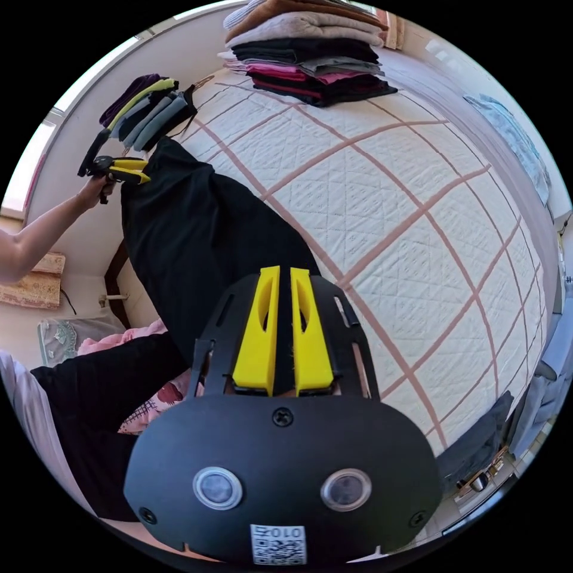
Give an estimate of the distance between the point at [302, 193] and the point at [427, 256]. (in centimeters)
19.3 cm

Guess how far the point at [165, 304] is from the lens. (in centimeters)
22.9 cm

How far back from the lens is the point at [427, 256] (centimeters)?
17.7 cm

